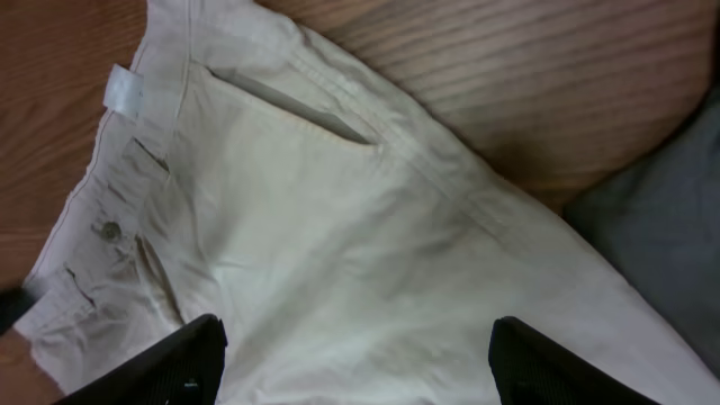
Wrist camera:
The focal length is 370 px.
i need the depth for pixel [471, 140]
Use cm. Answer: 23.3
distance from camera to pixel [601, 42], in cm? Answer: 19.9
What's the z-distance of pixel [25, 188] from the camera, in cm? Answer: 37.6
